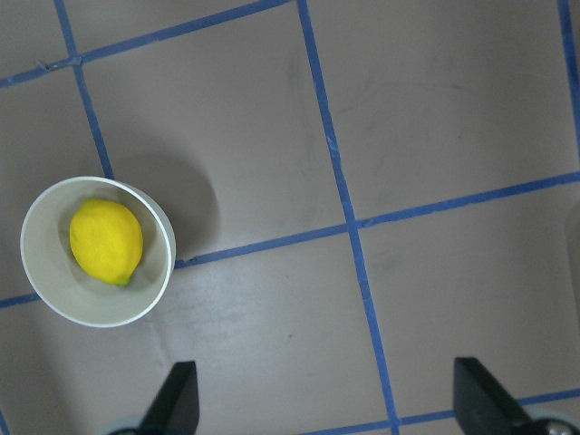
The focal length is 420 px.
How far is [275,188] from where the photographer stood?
449mm

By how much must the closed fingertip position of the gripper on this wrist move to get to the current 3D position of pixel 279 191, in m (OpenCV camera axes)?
(-0.025, -0.085, 0.289)

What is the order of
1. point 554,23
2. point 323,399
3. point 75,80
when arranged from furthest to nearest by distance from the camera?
point 323,399 → point 75,80 → point 554,23

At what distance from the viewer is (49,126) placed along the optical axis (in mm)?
459

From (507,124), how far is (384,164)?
12.5 cm

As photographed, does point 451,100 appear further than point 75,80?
No

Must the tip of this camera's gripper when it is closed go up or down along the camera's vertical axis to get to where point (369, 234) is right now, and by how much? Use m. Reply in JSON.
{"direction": "up", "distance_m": 0.040}

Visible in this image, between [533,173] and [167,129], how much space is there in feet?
1.245

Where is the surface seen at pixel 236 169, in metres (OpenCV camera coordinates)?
(-0.058, -0.052, 0.449)

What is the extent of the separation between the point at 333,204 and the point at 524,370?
0.918 feet

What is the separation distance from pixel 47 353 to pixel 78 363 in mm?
40

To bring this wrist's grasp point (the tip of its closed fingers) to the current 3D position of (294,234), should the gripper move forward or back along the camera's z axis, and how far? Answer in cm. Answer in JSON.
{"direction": "forward", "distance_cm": 29.7}

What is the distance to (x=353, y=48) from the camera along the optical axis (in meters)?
0.416

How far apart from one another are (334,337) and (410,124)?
24.5 centimetres

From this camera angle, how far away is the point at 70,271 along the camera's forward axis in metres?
0.450

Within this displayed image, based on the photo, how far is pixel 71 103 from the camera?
0.452m

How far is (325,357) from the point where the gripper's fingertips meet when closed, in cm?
33.7

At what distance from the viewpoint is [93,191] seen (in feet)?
1.426

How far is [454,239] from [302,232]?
16.0 cm

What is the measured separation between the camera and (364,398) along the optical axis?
486 millimetres

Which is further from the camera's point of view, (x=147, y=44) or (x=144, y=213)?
(x=144, y=213)

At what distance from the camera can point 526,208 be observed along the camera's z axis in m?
0.430

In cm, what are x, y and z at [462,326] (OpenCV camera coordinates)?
(18.6, 11.9, 46.0)

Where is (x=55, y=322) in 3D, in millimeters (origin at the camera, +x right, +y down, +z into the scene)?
(-283, 126, 504)

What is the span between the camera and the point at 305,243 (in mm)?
457

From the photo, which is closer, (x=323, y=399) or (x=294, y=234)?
(x=294, y=234)

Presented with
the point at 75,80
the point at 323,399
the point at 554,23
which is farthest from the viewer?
the point at 323,399
